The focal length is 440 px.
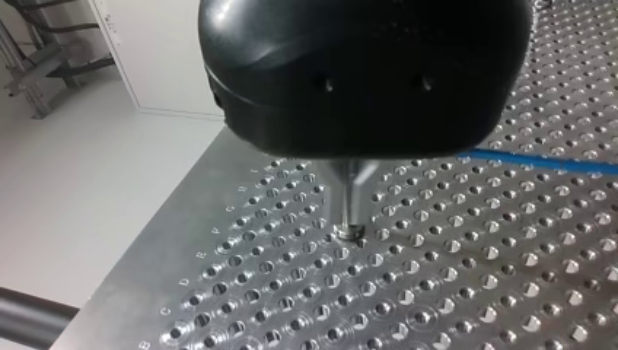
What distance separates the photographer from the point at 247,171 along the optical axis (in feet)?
1.070

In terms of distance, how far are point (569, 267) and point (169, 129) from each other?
1.582m

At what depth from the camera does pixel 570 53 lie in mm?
402

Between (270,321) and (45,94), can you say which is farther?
(45,94)

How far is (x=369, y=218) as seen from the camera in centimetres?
27.9

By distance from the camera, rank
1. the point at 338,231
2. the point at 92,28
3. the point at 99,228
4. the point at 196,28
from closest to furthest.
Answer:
the point at 338,231 → the point at 99,228 → the point at 196,28 → the point at 92,28

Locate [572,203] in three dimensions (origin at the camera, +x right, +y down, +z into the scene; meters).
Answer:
(0.157, 0.011, 0.270)

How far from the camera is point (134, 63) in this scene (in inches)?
62.91

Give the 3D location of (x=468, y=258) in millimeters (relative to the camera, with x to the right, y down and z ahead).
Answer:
(87, 41, 249)

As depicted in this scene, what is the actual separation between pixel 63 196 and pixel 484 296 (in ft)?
4.924

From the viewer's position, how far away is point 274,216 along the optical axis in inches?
11.35

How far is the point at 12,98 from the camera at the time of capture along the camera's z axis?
1.962 metres

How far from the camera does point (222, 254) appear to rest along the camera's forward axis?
0.269m

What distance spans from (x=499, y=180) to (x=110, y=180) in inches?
55.73

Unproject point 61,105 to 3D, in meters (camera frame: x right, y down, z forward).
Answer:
(-1.053, -0.333, 1.869)

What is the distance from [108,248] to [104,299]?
1099 mm

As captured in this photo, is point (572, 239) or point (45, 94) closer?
point (572, 239)

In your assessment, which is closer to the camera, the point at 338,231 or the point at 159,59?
the point at 338,231

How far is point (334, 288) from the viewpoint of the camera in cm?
24.3

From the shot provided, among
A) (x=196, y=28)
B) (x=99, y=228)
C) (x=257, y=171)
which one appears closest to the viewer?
(x=257, y=171)

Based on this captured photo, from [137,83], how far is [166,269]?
5.132 feet

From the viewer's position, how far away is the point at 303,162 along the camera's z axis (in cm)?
32.5

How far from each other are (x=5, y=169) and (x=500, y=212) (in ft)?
5.849
